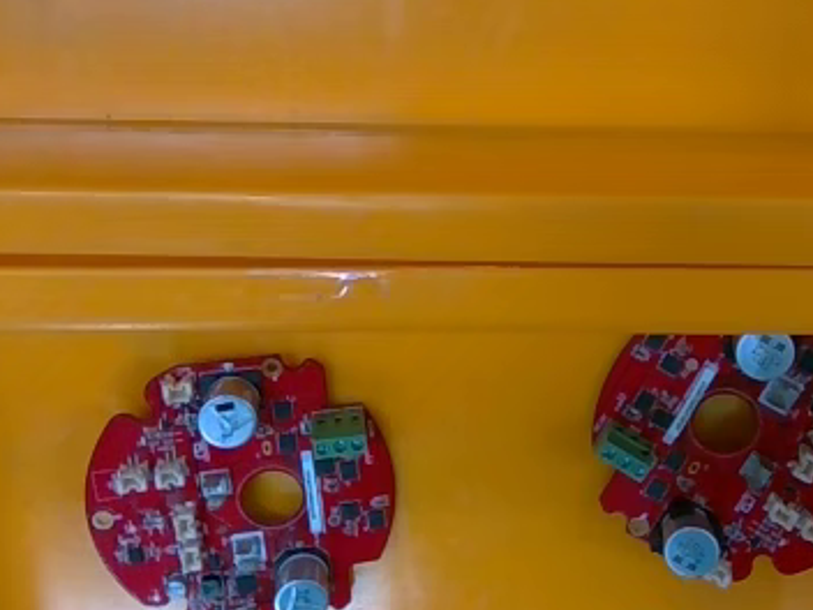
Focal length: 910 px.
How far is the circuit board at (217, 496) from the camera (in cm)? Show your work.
True size ~ 9.4 cm
Edges: (86, 511), (394, 477)
Size in the image = sqrt((394 - 86)**2 + (511 - 477)**2) = 310 px
Distance from the camera = focal length * true size / size in the image = 910 * 9.4 / 310 = 27.6 cm
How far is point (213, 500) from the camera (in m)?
0.28
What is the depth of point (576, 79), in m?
0.25
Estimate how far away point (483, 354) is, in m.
0.28
